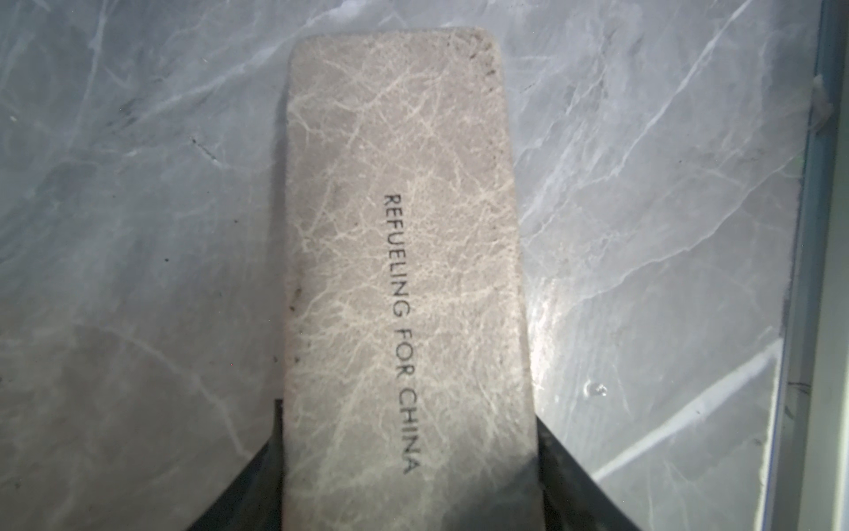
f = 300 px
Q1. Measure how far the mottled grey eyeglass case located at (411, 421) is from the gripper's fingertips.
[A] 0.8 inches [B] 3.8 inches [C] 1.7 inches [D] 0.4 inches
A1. [A]

